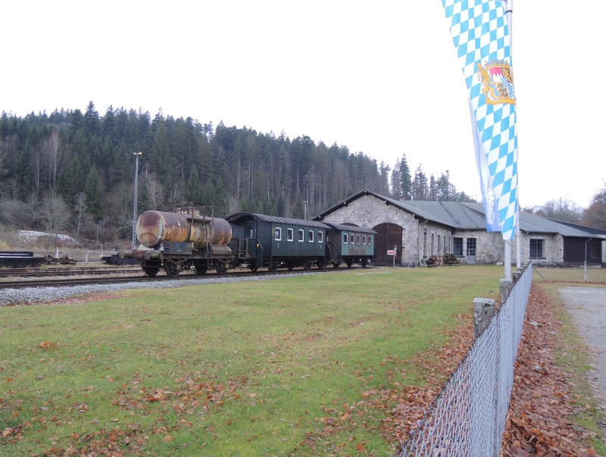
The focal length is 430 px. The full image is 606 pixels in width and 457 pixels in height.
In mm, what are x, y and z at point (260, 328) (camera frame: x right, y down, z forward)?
(-878, 2052, 8828)

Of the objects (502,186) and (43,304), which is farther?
(43,304)

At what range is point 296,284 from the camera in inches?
701

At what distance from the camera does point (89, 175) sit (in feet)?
206

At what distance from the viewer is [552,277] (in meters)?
28.4

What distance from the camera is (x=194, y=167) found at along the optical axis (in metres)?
71.6

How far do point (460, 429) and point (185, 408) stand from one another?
329 centimetres

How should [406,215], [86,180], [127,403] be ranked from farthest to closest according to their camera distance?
[86,180], [406,215], [127,403]

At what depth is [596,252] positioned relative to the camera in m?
45.5

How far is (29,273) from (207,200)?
4647 centimetres

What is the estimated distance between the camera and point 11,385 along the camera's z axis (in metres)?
5.29

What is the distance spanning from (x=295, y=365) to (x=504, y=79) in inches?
258

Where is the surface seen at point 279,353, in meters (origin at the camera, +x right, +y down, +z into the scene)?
(-0.39, 2.06, 7.08)

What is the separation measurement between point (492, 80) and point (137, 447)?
319 inches

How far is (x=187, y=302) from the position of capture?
12.0 m

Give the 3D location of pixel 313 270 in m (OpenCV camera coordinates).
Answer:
(0.72, 2.79, 28.31)

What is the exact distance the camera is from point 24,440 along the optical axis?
4105 millimetres

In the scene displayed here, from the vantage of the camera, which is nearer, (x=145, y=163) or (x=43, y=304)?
(x=43, y=304)

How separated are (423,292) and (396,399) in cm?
1130

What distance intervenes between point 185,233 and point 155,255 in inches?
69.8

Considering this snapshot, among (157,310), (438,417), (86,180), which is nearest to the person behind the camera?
(438,417)

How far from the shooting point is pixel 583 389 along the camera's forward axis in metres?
6.16

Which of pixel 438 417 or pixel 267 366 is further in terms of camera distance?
pixel 267 366
